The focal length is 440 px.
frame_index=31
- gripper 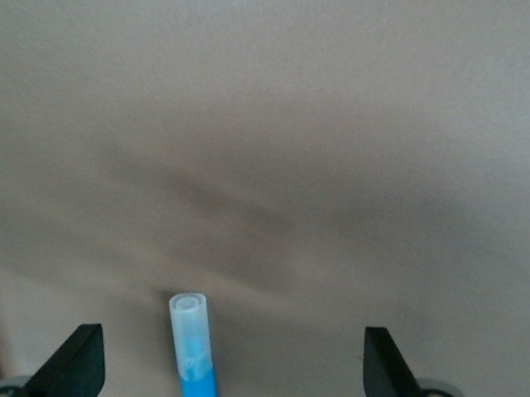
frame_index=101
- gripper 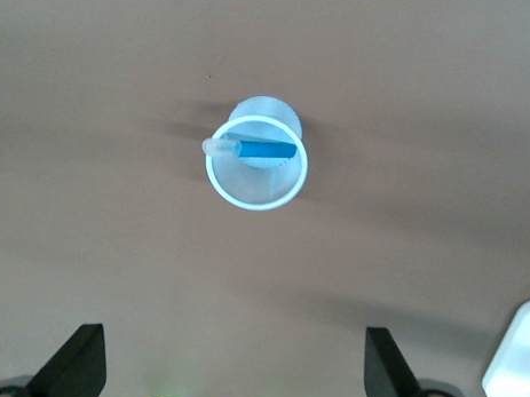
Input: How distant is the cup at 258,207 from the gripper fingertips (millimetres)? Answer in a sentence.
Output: The straight-line distance between the gripper tips and the cup at 258,207 is 252 mm.
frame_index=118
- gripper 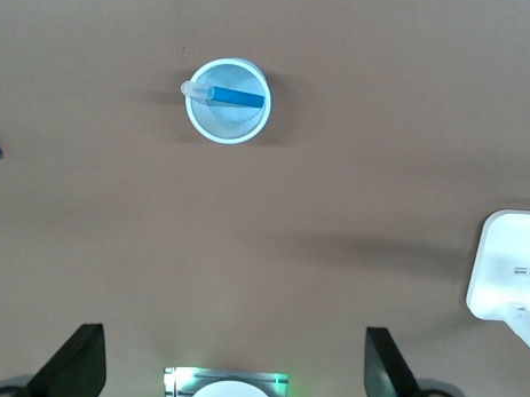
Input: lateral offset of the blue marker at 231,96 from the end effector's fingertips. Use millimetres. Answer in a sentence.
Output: The horizontal offset in the image from the tool tip to the blue marker at 231,96 is 28 mm to the left.
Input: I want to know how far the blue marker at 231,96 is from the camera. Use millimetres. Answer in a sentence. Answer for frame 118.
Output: The blue marker at 231,96 lies at roughly 508 mm from the camera.
